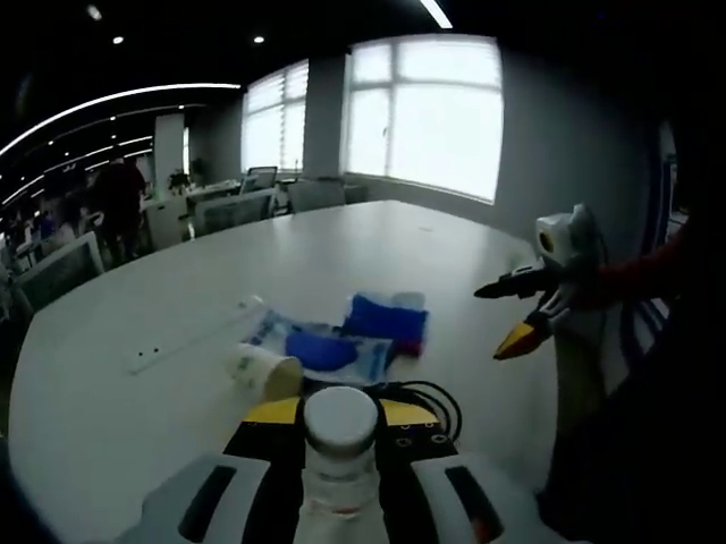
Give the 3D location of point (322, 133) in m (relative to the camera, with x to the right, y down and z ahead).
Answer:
(-0.385, -1.872, 2.503)

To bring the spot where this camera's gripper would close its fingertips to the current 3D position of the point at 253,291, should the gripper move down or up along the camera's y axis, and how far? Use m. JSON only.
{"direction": "up", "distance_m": 0.038}

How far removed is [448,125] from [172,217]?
10.655 ft

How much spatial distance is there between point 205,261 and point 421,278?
0.616m

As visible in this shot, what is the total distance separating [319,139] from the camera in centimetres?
256.8

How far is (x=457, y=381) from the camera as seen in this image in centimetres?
30.7

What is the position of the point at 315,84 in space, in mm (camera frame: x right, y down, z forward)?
(-488, -2572, 2239)

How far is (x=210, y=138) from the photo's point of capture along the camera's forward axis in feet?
12.992

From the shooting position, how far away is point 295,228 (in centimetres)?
88.9

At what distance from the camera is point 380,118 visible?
82.81 inches

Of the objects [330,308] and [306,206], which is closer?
[330,308]

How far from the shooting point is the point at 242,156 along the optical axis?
141.97 inches

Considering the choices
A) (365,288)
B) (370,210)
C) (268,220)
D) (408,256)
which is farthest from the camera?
(370,210)

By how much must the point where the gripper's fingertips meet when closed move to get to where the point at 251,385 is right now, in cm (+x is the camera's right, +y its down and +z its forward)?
(-12.0, 6.8, 12.7)

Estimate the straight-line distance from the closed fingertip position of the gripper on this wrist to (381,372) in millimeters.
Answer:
202

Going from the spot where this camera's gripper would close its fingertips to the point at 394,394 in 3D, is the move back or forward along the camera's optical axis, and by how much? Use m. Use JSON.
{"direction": "forward", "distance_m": 0.159}

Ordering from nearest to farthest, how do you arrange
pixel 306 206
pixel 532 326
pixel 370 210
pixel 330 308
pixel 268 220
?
pixel 532 326, pixel 330 308, pixel 268 220, pixel 370 210, pixel 306 206

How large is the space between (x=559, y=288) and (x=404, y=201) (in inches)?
88.22

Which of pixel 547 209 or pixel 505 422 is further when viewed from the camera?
pixel 547 209

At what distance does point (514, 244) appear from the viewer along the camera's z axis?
1.001 metres

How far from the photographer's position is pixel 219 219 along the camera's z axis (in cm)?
88.6

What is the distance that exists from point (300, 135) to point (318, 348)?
132.52 inches

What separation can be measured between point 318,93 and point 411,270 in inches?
116.89

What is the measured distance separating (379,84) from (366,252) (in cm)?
241.3

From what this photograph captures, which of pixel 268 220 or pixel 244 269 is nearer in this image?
pixel 244 269

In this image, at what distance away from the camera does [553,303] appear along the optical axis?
0.639 ft

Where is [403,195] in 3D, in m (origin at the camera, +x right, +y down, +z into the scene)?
(0.487, -0.905, 2.251)
